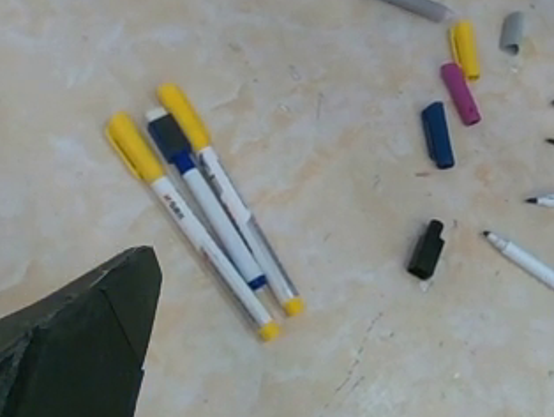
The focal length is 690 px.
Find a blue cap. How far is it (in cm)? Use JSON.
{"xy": [433, 115], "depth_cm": 42.4}
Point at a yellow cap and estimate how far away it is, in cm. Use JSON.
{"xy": [124, 135], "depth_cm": 35.4}
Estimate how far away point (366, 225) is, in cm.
39.1
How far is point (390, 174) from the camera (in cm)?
40.9
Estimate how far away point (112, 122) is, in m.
0.355
